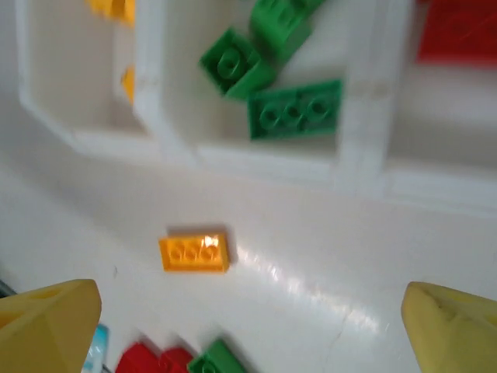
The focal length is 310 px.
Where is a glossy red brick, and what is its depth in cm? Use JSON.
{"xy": [460, 36], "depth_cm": 15.8}
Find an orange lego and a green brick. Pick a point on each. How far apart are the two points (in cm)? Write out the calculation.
Orange lego: pixel (187, 252), depth ≈ 26.7 cm
Green brick: pixel (306, 110), depth ≈ 19.6 cm
Difference across the image ≈ 14.0 cm
Depth difference = 26.7 − 19.6 = 7.1 cm
Total distance = √(difference across the image² + depth difference²) = √(14.0² + 7.1²) = 15.7 cm
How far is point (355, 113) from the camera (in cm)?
13.4
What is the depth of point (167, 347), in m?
0.307
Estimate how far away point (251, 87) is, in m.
0.199
